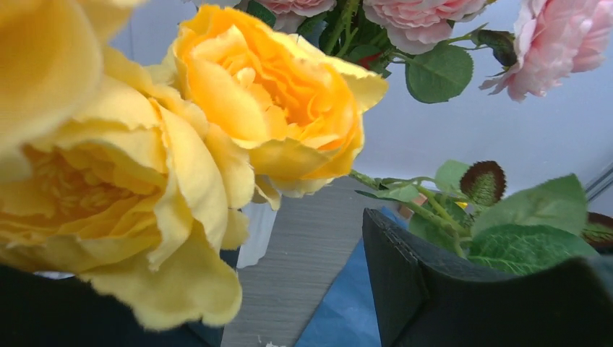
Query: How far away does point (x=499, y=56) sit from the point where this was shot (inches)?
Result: 7.1 inches.
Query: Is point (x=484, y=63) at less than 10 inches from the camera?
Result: Nope.
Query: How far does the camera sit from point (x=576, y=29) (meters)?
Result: 0.154 meters.
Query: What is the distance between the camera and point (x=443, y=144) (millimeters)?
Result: 720 millimeters.
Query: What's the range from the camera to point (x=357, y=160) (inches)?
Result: 28.6 inches.
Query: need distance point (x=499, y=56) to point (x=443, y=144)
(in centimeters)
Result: 57.8 centimeters.
